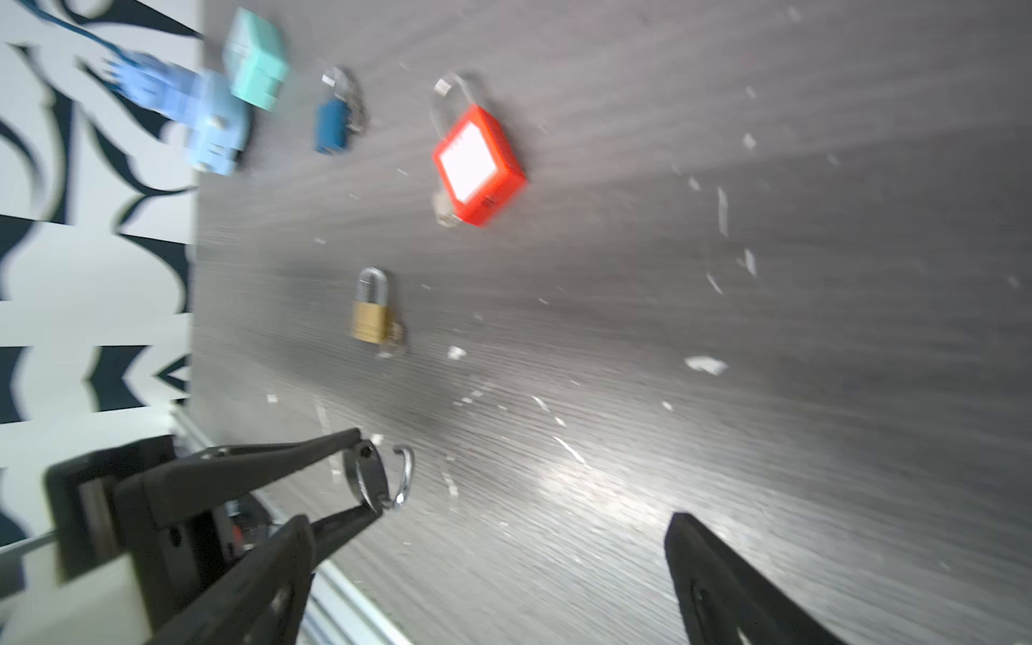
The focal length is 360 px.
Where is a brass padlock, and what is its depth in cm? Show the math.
Position in the image: (371, 303)
Opposite edges: (370, 341), (373, 267)
Apparent size = √((373 - 370)² + (341 - 267)²) = 74 px
True size ≈ 5.6 cm
Distance = focal length × true size / apparent size = 360 × 5.6 / 74 = 27.2 cm
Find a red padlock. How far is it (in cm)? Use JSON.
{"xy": [474, 159], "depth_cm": 19.4}
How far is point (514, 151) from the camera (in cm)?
20.3
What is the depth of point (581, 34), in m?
0.180
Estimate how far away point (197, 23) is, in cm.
60.3
